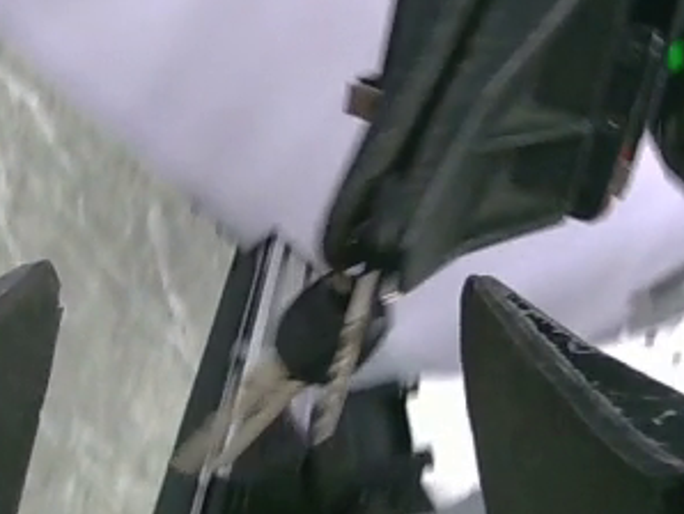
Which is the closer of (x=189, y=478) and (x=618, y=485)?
(x=618, y=485)

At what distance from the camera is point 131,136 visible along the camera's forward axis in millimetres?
749

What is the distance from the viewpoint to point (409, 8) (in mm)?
193

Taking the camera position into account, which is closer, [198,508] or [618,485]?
[618,485]

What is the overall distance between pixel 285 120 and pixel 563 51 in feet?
1.833

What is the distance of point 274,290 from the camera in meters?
0.795

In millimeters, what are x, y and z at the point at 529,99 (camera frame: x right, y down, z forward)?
(45, -38, 216)

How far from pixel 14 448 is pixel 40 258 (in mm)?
501

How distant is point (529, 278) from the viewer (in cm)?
86.1

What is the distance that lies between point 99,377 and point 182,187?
9.09 inches

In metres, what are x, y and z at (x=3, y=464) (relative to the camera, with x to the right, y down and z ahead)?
(-0.046, 0.028, 0.123)

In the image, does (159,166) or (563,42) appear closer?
(563,42)

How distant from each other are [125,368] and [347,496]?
17.9 cm

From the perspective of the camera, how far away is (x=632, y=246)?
83.4 cm

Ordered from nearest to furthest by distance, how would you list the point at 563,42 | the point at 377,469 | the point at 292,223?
the point at 563,42
the point at 377,469
the point at 292,223

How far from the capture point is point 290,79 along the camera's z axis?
28.99 inches

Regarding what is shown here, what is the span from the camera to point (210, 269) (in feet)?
2.445

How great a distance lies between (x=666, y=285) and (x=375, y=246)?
0.711 metres

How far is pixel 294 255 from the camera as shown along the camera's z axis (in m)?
0.849

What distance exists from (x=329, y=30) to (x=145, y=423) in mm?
332

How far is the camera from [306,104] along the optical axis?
0.749m

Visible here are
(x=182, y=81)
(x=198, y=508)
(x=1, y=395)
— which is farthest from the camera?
(x=182, y=81)

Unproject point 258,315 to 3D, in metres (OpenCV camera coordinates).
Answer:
(-0.071, 0.048, 0.762)
